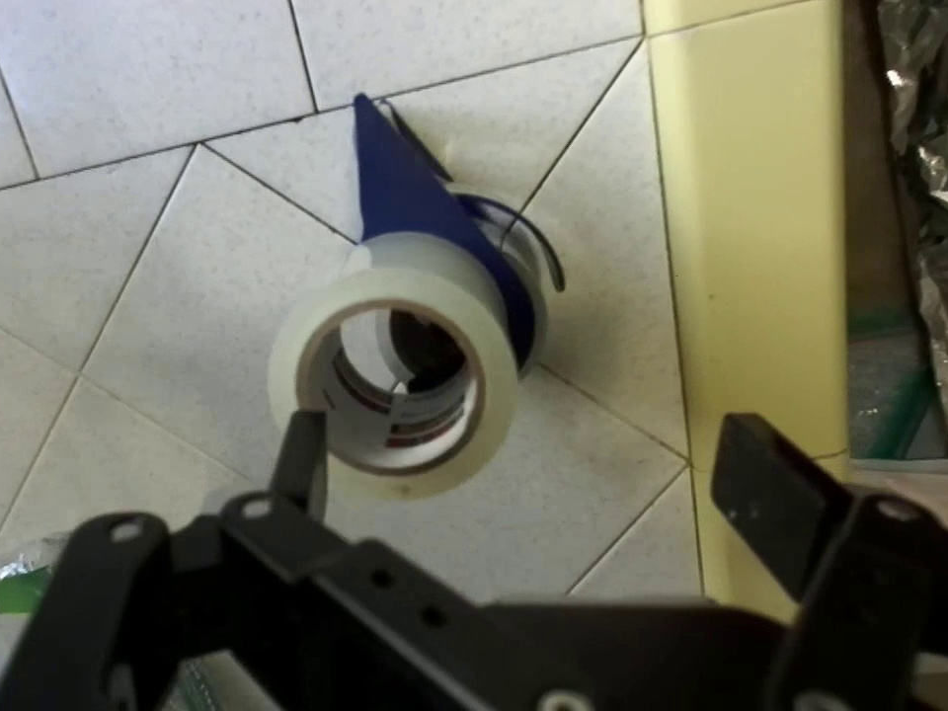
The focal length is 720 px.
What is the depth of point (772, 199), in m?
0.234
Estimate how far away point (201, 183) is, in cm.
26.0
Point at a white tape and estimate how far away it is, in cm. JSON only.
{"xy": [417, 431], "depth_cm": 18.7}
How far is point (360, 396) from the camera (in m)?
0.200
